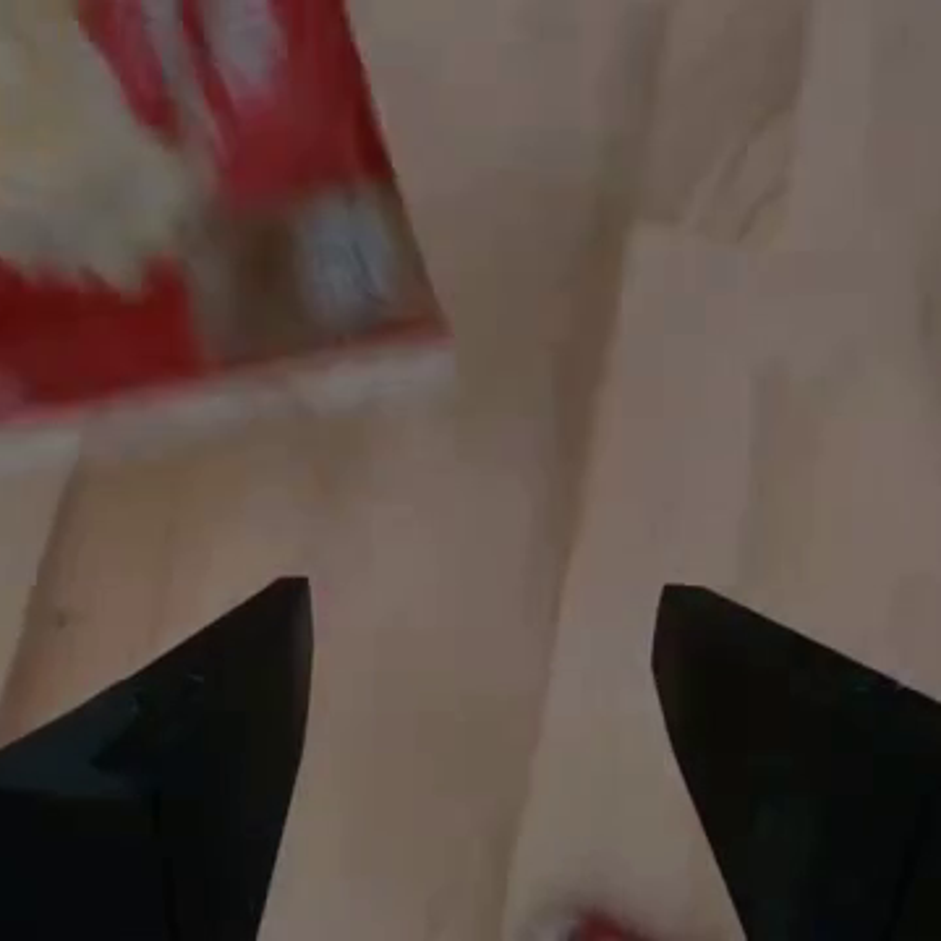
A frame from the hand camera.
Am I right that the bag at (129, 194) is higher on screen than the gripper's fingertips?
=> yes
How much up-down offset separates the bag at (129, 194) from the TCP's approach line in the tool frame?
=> 5.0 cm up
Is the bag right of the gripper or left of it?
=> left
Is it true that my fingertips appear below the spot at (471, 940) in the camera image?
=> no
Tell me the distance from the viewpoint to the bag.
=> 23.0 cm
